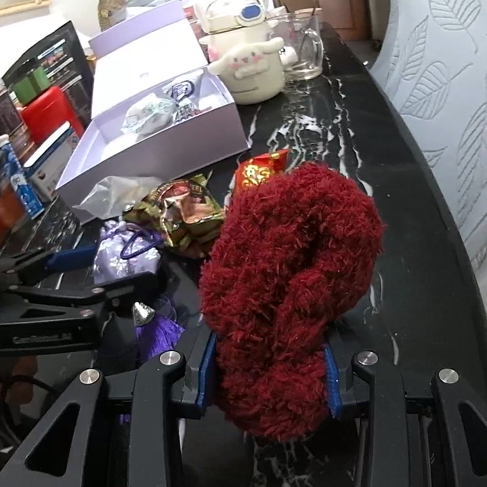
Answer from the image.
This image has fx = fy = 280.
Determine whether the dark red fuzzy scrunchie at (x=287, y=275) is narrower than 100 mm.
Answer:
yep
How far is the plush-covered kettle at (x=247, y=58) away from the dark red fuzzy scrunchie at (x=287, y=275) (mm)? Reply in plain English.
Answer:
Close to 308 mm.
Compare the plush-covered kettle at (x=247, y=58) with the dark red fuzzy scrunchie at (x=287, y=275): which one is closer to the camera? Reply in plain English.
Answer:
The dark red fuzzy scrunchie.
